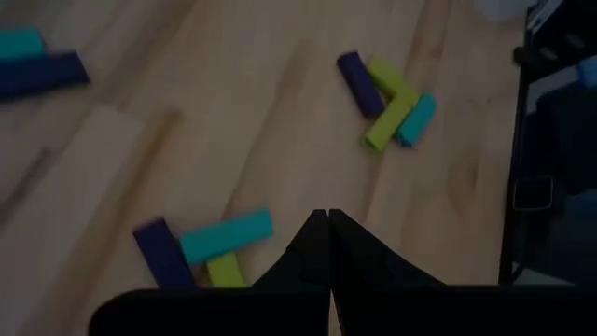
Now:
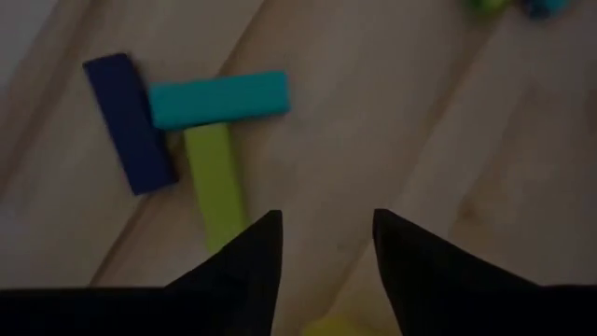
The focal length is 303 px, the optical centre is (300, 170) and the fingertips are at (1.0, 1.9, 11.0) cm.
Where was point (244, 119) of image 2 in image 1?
[245, 245]
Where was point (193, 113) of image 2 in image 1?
[212, 249]
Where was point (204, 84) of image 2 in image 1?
[218, 229]
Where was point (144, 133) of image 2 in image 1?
[178, 269]
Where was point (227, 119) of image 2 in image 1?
[234, 247]
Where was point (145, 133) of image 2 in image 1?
[179, 268]
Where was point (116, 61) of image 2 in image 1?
[157, 225]
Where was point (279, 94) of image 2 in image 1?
[267, 224]
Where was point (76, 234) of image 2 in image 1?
out of view
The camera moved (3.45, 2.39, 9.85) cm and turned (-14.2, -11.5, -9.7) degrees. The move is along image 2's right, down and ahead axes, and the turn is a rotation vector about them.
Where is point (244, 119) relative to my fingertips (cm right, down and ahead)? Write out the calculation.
Same point in image 1: (245, 245)
Lens distortion: small
Corrected for the turn = (245, 245) rotated by (14.2, 11.5, 9.7) degrees = (302, 163)
Shift in x = 302 - 244 = 58 px
Pixels from centre = 302 - 300 = 2 px
Depth = (focal length · move right - pixels from centre · move ahead) / shift = (303 · 3.45 - 2 · 9.85) / 58 = (1045.35 - 19.7) / 58 = 1025.65 / 58 = 17.7 cm
Right of the camera = (x - centre x) · depth / focal length = (244 - 300) · 17.7 / 303 = -3.3 cm
Down from the camera = (y - centre y) · depth / focal length = (119 - 170) · 17.7 / 303 = -3.0 cm
Offset = (right, down, depth) - fingertips = (-3.3, -3.0, 17.7) - (1.0, 1.9, 11.0) = (-4.3, -4.9, 6.7) cm
Between the fingers? no
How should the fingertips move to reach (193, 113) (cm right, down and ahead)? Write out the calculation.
Same point in image 1: (212, 249)
Lens distortion: small
Corrected for the turn = (212, 249) rotated by (14.2, 11.5, 9.7) degrees = (272, 161)
Shift in x = 272 - 193 = 79 px
Pixels from centre = 272 - 300 = -28 px
Depth = (focal length · move right - pixels from centre · move ahead) / shift = (303 · 3.45 - (-28) · 9.85) / 79 = (1045.35 - (-275.8)) / 79 = 1321.15 / 79 = 16.7 cm
Right of the camera = (x - centre x) · depth / focal length = (193 - 300) · 16.7 / 303 = -5.9 cm
Down from the camera = (y - centre y) · depth / focal length = (113 - 170) · 16.7 / 303 = -3.1 cm
Offset = (right, down, depth) - fingertips = (-5.9, -3.1, 16.7) - (1.0, 1.9, 11.0) = (-6.9, -5.0, 5.7) cm
Between the fingers? no
